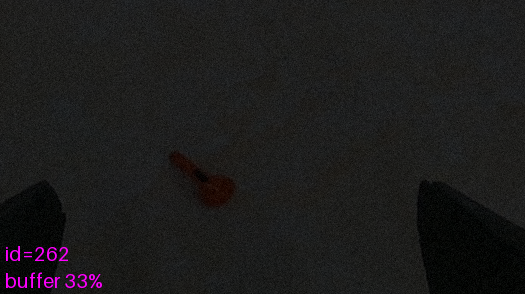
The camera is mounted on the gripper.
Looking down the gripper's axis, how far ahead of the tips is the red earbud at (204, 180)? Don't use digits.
six centimetres

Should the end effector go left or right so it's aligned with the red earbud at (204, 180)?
left

